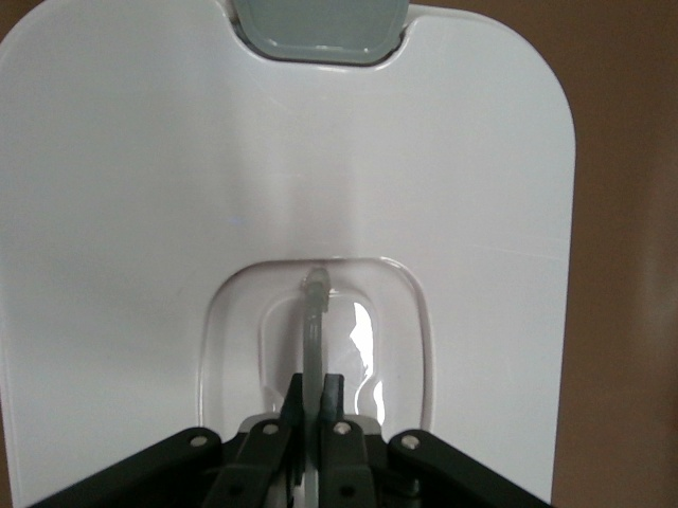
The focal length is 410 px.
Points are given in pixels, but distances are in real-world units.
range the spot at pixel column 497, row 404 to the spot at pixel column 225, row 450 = 17.8 cm
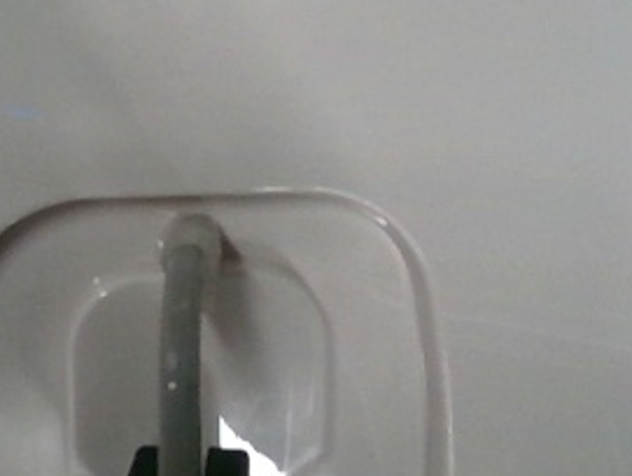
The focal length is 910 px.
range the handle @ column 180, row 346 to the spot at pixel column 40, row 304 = 3.3 cm
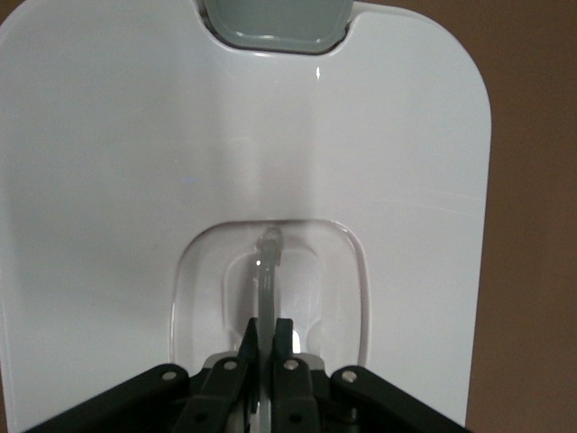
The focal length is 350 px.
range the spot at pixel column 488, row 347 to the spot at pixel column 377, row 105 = 36.6 cm
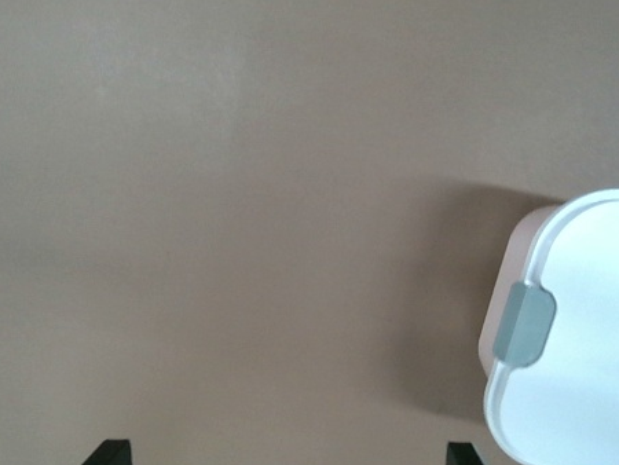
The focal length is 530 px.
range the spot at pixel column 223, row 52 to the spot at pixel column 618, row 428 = 49.4 cm
